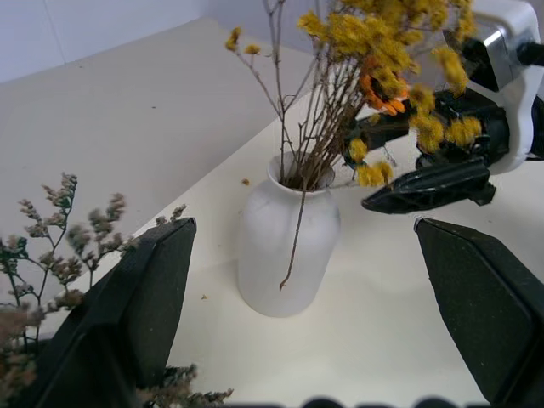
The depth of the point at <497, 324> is 0.07 meters.
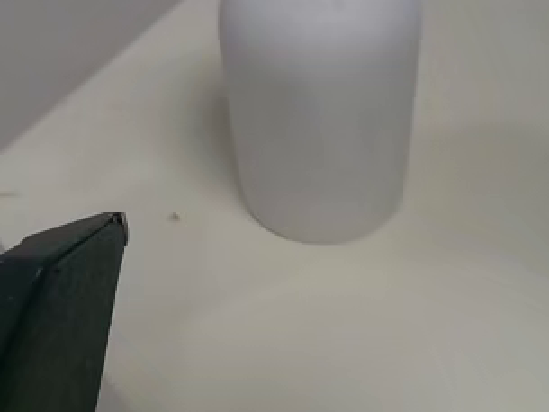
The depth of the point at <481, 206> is 0.31 meters.
